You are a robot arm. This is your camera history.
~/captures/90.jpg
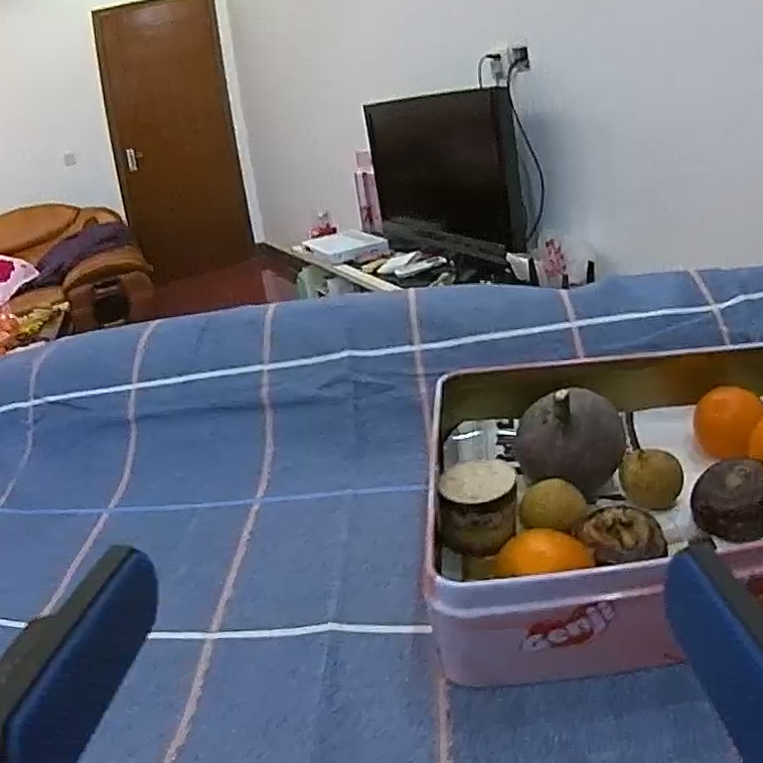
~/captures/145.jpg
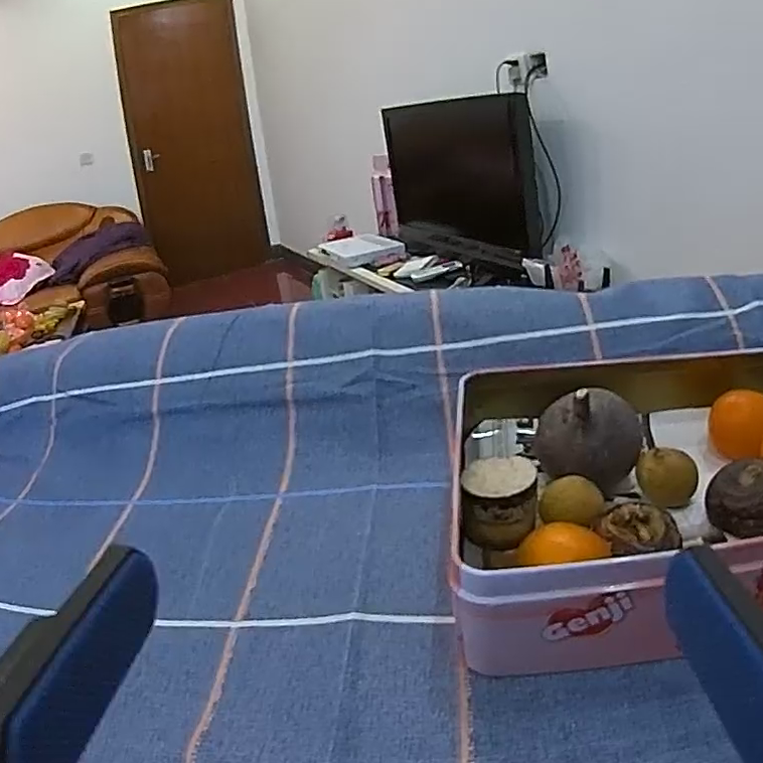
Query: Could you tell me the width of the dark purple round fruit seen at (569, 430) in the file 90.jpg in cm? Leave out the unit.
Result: 4.9
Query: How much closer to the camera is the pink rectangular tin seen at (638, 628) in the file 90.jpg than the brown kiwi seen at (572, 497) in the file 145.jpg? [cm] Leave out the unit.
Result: 7.6
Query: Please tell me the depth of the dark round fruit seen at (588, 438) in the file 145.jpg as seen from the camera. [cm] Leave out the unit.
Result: 25.8
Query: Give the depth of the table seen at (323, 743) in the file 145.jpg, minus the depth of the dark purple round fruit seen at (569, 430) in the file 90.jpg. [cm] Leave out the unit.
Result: -8.1
